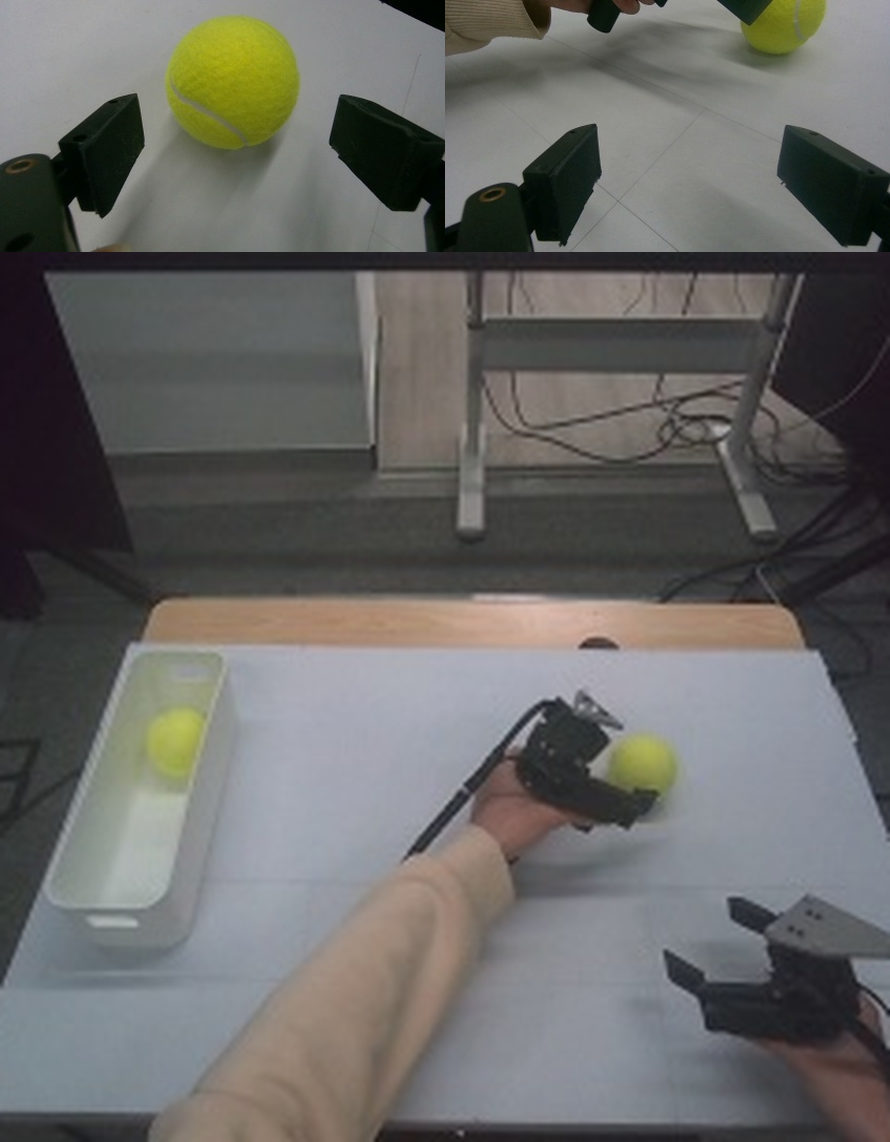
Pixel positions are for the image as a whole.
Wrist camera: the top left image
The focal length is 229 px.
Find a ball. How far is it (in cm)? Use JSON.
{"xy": [234, 81], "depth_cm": 9.0}
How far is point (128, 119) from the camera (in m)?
0.087
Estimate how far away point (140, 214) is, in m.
0.112
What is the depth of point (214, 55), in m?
0.091
